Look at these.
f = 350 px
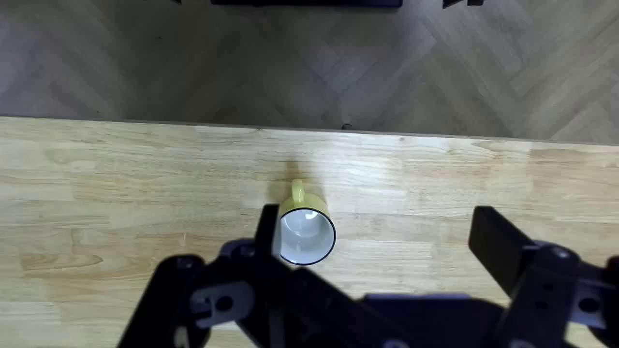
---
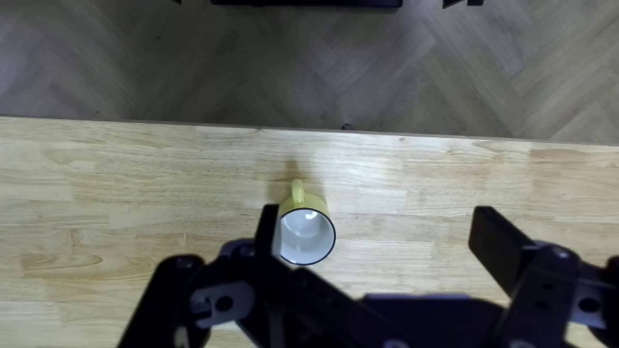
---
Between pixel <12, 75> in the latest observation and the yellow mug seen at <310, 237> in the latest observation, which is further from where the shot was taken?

pixel <12, 75> in the latest observation

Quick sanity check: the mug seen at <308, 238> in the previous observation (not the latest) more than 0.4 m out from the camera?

Yes.

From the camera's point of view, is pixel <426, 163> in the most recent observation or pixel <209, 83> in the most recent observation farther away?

pixel <209, 83> in the most recent observation

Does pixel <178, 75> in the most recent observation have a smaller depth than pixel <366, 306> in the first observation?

No.

